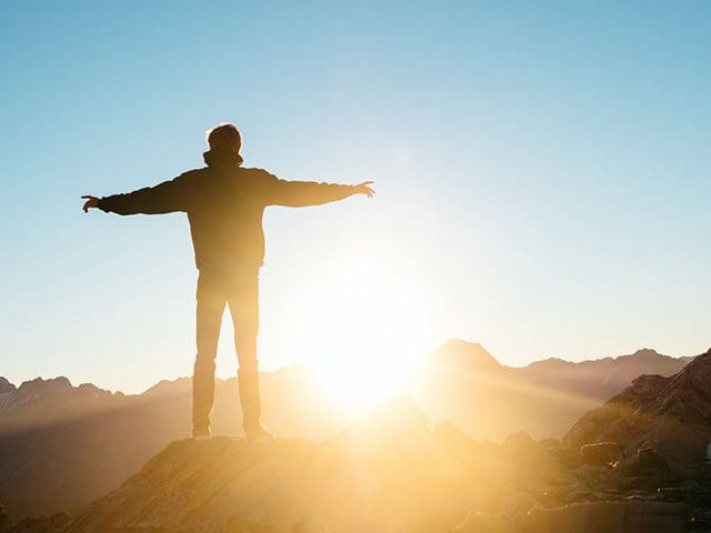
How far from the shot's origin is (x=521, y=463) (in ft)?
57.4

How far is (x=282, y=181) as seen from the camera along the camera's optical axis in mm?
12569

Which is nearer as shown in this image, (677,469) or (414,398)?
(414,398)

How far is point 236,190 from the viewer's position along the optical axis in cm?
1225

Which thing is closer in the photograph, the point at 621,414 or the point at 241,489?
the point at 241,489

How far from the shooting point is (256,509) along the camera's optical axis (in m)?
10.0

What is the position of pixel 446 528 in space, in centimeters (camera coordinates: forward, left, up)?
(997, -121, -350)

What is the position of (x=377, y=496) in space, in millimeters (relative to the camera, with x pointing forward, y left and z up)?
(10527, -304, -3247)

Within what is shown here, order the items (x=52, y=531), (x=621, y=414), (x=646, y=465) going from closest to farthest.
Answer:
(x=52, y=531) → (x=646, y=465) → (x=621, y=414)

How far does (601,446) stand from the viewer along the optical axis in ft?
72.4

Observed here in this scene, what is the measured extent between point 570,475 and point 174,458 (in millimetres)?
9878

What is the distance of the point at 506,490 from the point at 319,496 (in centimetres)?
331

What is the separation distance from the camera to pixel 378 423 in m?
12.2

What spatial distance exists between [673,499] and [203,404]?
28.0ft

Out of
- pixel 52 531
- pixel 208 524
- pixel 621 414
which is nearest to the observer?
pixel 208 524

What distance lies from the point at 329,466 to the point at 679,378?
2428cm

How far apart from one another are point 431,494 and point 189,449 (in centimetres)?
393

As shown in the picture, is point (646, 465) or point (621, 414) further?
point (621, 414)

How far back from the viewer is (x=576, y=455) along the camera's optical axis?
2133 cm

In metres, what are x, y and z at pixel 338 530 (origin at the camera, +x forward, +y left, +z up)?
(9.74, 0.23, -3.44)

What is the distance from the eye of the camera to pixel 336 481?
35.3 ft

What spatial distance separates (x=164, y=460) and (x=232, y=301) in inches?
107

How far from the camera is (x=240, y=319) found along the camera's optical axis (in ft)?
39.9
